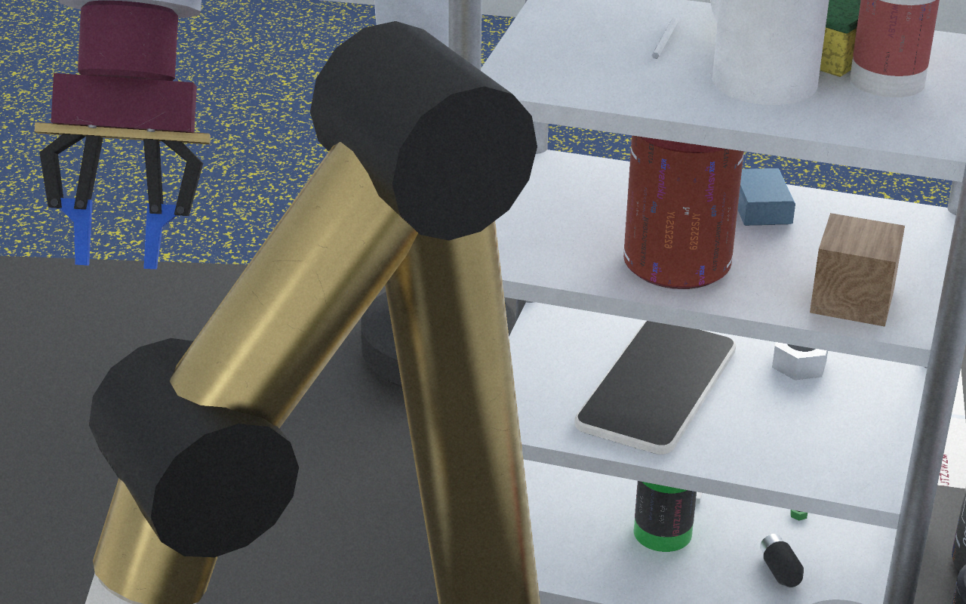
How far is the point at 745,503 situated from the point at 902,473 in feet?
0.669

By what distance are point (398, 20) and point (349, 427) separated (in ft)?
1.187

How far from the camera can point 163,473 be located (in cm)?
73.7

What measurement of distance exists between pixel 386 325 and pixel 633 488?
0.294 meters

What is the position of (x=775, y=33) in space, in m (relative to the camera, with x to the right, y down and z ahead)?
(0.180, -0.165, 1.054)

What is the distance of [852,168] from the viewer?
371.0 centimetres

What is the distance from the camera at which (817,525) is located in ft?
4.474

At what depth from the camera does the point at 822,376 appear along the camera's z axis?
130.2 cm

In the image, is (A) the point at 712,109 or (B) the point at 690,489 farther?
(B) the point at 690,489

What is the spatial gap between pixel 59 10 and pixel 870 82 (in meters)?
3.589

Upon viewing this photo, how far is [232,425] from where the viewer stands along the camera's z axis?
2.440 feet

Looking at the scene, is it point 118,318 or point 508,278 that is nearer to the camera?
point 508,278

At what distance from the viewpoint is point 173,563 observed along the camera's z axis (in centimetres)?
77.7

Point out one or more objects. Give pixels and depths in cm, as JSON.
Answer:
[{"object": "block", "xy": [764, 198], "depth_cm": 121.7}, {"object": "nut", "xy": [799, 361], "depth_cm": 128.7}]

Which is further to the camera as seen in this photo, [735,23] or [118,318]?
[118,318]

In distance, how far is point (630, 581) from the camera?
1305 mm

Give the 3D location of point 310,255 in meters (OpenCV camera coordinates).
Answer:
(-0.075, -0.020, 0.739)

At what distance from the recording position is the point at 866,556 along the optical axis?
1.332m
